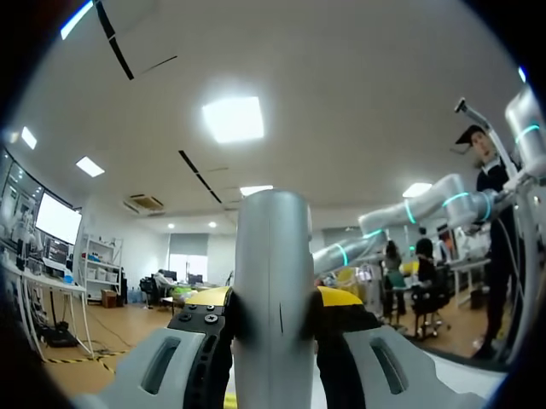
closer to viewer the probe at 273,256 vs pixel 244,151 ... the probe at 273,256
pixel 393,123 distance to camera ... 6 feet
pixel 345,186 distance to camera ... 11 feet
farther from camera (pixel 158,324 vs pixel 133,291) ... pixel 133,291
